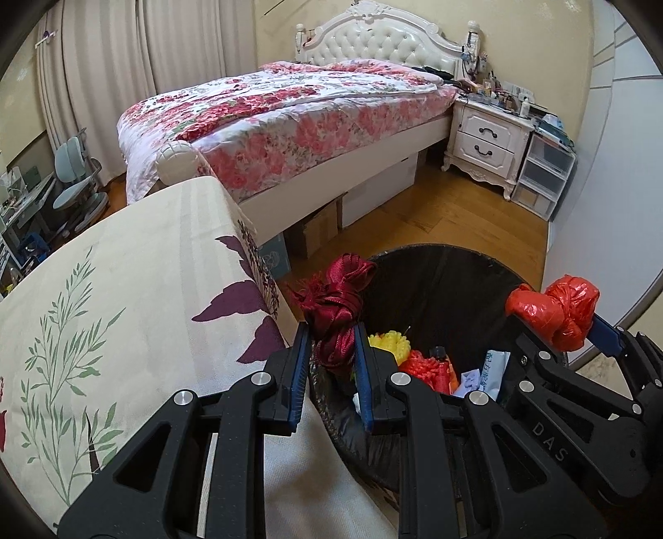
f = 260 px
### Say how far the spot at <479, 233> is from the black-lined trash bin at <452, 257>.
~1.10 m

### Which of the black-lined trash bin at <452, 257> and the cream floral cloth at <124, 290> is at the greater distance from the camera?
the black-lined trash bin

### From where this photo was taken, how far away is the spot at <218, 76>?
~2.07 m

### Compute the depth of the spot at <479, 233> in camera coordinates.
~1.17 m

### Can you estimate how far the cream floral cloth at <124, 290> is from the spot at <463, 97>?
~1.84 m

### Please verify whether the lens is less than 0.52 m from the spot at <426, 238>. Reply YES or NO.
NO

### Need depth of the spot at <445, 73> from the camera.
~1.27 m

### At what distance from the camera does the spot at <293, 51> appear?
~2.14 m

